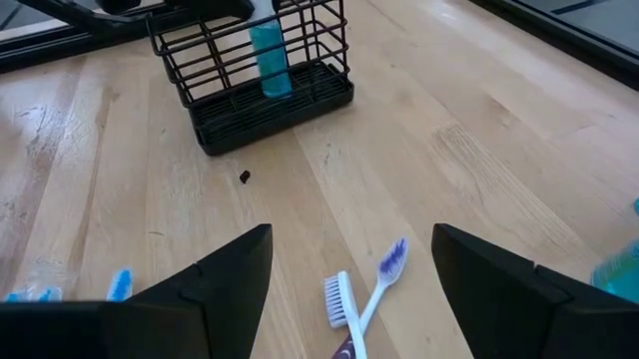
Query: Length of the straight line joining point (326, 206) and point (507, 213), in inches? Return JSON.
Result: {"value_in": 5.1}
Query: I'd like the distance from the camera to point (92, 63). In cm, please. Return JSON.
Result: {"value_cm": 45.1}
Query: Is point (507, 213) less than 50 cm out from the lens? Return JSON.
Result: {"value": true}
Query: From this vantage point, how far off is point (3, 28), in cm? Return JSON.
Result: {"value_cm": 53.8}
